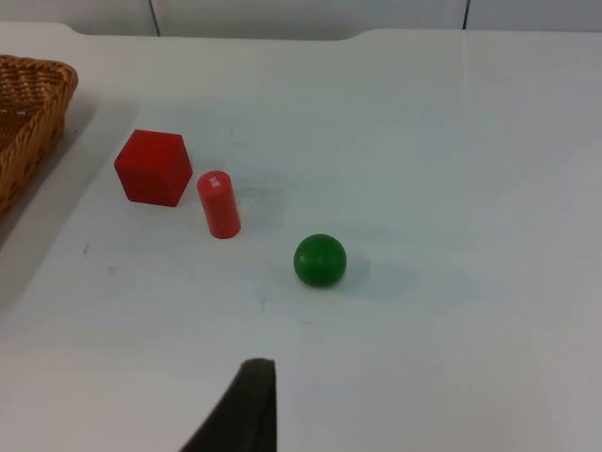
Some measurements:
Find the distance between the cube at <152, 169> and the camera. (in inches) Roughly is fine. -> 20 inches.
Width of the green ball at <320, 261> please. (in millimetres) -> 42 millimetres.
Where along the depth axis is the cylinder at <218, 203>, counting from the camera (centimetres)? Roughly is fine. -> 48 centimetres.
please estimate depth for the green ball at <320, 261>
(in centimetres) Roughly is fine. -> 45 centimetres.
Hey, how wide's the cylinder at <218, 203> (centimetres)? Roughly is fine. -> 3 centimetres.
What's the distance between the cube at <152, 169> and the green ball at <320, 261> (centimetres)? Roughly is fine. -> 18 centimetres.
